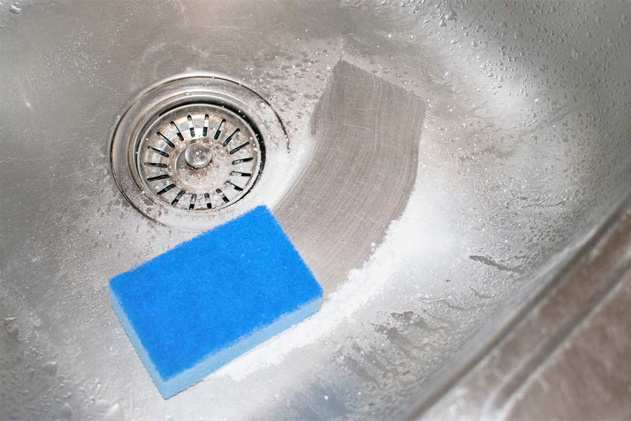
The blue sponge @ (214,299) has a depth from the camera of 46.6cm.
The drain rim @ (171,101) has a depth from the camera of 53.6cm.
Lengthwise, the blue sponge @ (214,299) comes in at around 10.3cm.
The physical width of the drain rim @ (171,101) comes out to 10.7cm.
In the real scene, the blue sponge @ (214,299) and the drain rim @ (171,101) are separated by 14.2cm, point to point.
